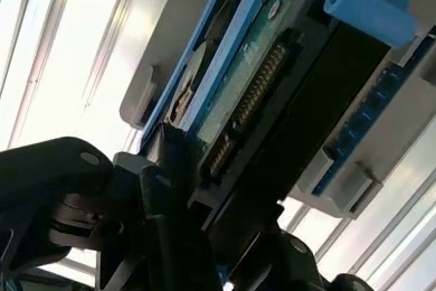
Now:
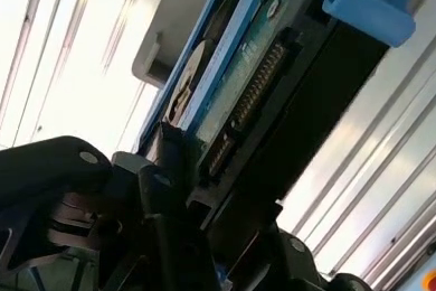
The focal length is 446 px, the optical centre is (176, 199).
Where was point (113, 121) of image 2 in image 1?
hidden
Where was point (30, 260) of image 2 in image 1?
on the gripper
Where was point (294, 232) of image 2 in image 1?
out of view
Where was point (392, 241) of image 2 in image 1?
out of view
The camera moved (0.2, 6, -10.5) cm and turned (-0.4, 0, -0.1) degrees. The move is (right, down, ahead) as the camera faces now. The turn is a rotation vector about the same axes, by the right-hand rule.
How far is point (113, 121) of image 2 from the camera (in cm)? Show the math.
In image 1: hidden, so can't triangulate
Depth ~ 46.7 cm
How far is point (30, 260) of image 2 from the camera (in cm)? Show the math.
In image 1: it moves with the camera, so can't triangulate
Depth ~ 10.2 cm
